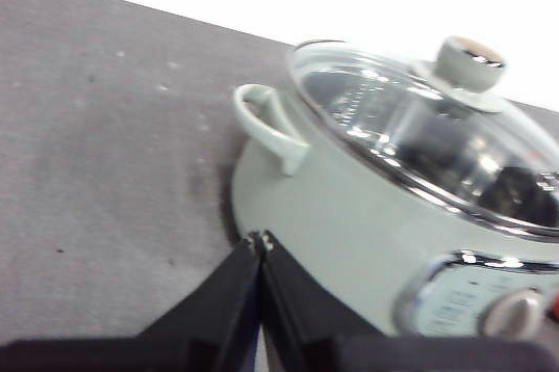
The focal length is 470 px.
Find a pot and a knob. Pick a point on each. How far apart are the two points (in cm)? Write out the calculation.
Pot: pixel (416, 192), depth: about 25.2 cm
Knob: pixel (514, 316), depth: about 27.0 cm
Offset across the image: about 9.5 cm
Depth offset = 27.0 - 25.2 = 1.8 cm
Straight-line distance = sqrt(offset across the image^2 + depth offset^2) = sqrt(9.5^2 + 1.8^2) = 9.7 cm
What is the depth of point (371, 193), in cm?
26.2
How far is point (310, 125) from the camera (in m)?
0.285
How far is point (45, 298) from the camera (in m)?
0.279
